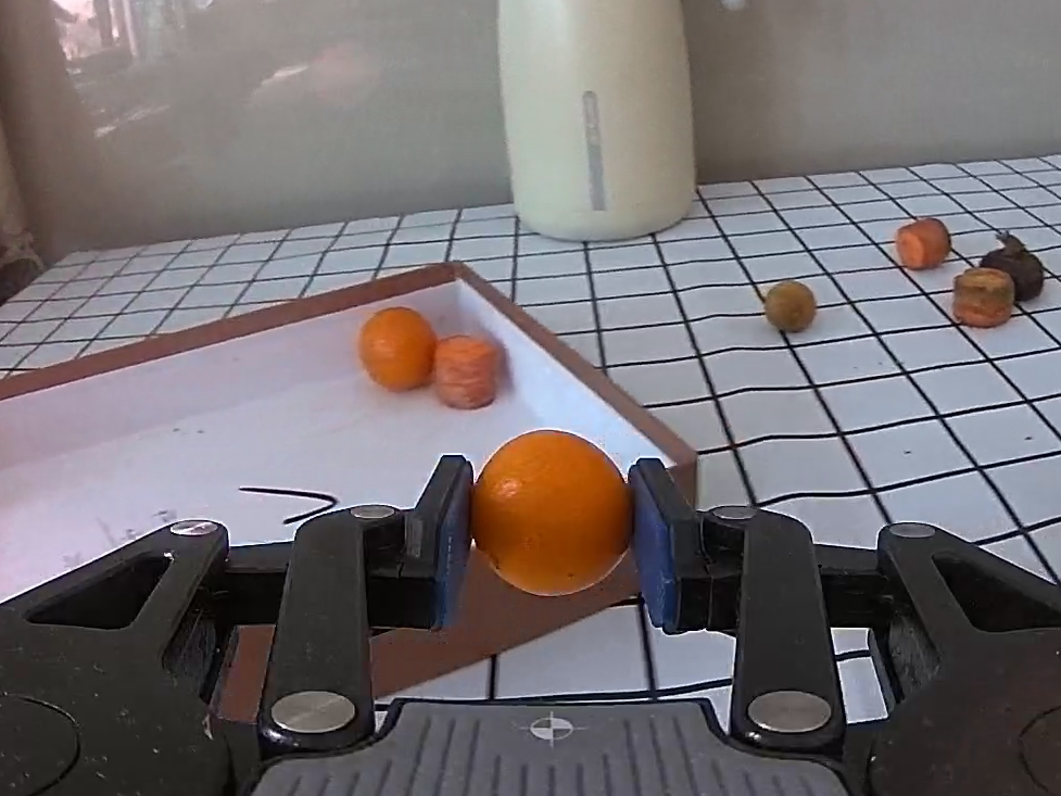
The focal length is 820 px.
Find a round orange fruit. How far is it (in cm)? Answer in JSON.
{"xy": [550, 515], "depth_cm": 13.3}
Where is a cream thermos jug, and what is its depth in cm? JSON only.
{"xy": [592, 29], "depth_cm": 50.2}
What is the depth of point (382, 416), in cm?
36.8
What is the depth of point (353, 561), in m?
0.089
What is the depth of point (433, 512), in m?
0.116
